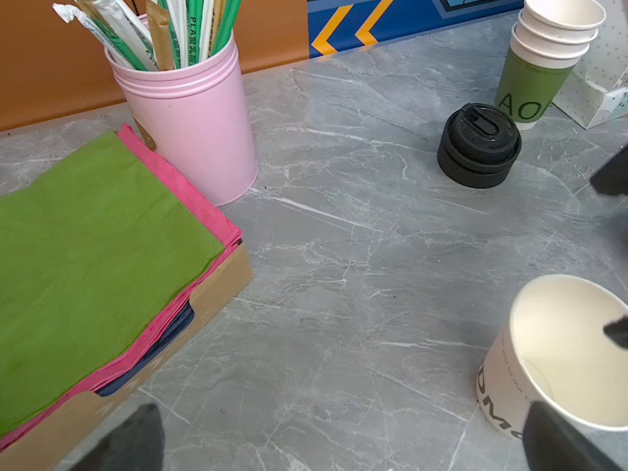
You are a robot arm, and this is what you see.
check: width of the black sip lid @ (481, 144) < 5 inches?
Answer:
Yes
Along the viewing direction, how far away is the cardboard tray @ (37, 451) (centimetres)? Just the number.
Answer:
24.8
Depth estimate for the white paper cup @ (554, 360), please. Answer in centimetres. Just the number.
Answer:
29.8
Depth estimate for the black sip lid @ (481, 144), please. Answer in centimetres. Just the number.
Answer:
41.5
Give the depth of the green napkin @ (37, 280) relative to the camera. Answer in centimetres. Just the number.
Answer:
30.2
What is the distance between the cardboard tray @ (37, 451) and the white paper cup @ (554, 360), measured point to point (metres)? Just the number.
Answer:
0.381
